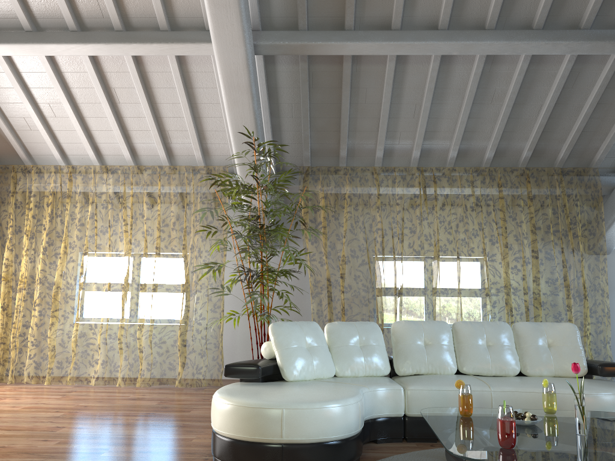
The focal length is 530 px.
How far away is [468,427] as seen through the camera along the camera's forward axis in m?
2.58

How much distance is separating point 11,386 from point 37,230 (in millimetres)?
10277

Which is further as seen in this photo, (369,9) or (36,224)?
(36,224)

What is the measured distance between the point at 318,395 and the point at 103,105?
4.18 m

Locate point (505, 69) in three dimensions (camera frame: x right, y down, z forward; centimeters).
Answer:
(197, -160, 528)

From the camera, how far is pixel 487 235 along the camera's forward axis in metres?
11.6

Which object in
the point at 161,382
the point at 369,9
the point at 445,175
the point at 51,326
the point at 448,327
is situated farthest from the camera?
the point at 51,326

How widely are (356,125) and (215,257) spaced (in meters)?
8.32

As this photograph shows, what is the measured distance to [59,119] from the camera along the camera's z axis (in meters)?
5.98

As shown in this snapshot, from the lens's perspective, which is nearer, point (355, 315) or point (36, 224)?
point (355, 315)

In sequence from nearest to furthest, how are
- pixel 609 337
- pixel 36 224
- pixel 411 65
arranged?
1. pixel 411 65
2. pixel 609 337
3. pixel 36 224

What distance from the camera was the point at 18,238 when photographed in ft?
49.4

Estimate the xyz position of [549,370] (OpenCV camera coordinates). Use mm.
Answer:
(1822, 1050, 4004)

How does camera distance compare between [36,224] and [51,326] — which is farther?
[51,326]

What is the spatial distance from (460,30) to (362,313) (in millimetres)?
7837

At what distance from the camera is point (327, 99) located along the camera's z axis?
5647mm

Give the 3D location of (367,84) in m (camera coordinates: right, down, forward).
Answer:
(0.61, -1.50, 5.48)

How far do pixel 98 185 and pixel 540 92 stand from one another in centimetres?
1201

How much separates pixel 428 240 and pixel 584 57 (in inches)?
269

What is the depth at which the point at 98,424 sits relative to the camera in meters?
4.00

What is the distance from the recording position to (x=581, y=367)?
3950 mm

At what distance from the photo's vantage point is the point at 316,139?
20.1 ft

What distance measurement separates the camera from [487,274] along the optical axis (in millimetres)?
15379
